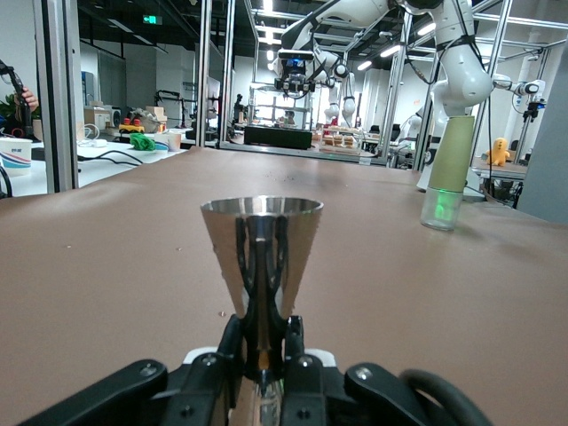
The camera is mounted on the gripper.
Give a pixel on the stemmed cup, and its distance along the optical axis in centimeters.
column 264, row 257, 10.9 centimeters
